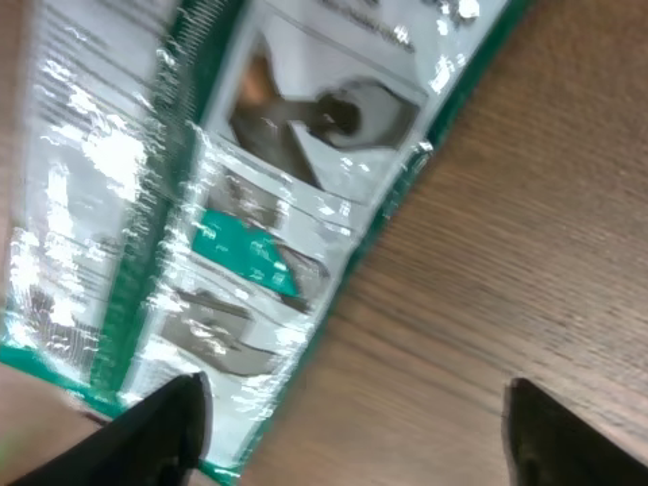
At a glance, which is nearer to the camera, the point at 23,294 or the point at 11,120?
the point at 11,120

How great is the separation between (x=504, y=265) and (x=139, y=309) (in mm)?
153

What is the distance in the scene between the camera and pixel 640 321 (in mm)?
138

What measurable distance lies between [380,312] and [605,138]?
0.094 metres

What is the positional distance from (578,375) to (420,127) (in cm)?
10.6

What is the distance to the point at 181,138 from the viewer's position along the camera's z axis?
156 millimetres

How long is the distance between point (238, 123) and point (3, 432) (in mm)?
275

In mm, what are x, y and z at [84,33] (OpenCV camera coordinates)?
(-82, -72, 153)

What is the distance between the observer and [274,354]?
190mm

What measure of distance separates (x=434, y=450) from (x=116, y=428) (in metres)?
0.155

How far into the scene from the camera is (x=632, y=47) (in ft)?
0.359

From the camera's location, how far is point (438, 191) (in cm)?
14.0

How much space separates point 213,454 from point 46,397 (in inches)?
4.13

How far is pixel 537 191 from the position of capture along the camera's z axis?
131mm

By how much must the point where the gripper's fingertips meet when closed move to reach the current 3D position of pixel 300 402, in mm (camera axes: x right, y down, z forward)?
(-15, 38, 104)

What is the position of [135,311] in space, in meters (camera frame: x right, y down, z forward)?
(-0.084, 0.030, 0.199)

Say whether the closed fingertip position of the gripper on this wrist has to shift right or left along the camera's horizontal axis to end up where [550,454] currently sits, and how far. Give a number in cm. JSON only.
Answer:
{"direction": "right", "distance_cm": 3.3}

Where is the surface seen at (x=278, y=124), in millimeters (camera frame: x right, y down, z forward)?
(-14, -38, 142)

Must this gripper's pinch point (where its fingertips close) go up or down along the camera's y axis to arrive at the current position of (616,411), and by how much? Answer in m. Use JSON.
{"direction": "down", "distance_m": 0.027}

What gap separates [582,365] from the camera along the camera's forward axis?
151 millimetres

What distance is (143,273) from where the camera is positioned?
18.8cm

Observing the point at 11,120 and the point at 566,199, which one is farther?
the point at 11,120

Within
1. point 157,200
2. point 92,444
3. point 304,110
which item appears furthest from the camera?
point 157,200

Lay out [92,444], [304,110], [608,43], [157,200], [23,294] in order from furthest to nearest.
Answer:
[23,294], [157,200], [304,110], [608,43], [92,444]

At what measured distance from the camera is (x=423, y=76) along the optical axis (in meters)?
0.126

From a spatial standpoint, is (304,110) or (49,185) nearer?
(304,110)

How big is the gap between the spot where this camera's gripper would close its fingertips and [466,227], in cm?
7.5
